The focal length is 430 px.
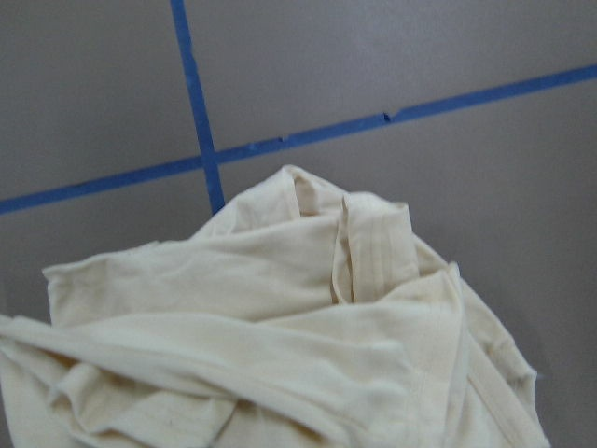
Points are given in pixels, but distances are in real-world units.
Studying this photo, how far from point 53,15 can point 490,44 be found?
326 mm

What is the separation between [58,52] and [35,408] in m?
0.25

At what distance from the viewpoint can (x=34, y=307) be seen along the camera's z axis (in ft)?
0.96

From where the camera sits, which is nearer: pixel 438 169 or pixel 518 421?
pixel 518 421

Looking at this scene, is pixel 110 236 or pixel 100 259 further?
pixel 110 236

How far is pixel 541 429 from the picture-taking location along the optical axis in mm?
257

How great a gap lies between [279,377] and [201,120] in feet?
0.62

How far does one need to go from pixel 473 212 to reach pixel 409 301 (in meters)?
0.08

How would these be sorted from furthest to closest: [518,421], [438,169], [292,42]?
[292,42]
[438,169]
[518,421]

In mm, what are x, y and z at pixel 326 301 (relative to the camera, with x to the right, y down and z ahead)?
(17, 50, 271)

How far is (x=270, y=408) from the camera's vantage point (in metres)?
0.20

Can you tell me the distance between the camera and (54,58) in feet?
1.06

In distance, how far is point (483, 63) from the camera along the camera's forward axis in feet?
0.99

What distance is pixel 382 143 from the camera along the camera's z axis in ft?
0.97

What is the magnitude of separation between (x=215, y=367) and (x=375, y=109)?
0.20 metres

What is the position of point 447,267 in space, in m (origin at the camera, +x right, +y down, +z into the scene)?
(0.092, 0.028, 0.270)

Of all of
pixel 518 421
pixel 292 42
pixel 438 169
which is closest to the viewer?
pixel 518 421

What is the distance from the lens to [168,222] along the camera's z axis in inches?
11.73

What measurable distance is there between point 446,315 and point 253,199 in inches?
5.47

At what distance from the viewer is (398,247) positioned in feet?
0.88

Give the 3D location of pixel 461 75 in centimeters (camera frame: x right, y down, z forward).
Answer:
(11.2, -10.3, 30.0)

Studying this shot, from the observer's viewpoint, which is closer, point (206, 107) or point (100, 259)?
point (100, 259)

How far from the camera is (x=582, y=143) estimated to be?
28.8cm
